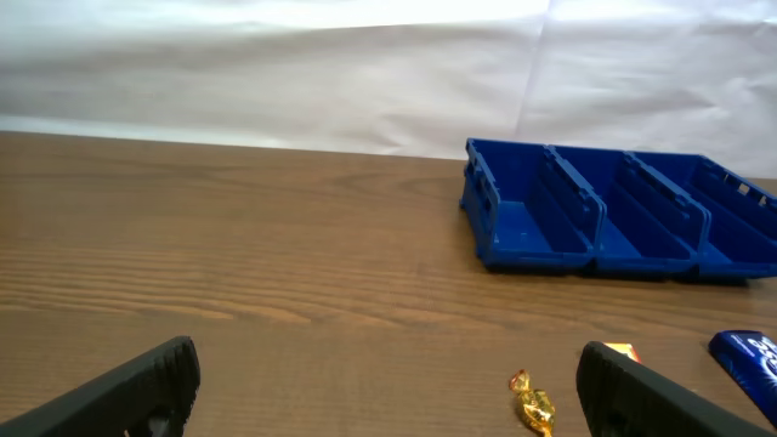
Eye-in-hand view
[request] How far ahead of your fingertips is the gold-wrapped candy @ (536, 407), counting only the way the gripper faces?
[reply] 110 millimeters
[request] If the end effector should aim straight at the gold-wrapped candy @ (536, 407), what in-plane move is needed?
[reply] right by 96 millimeters; down by 151 millimeters
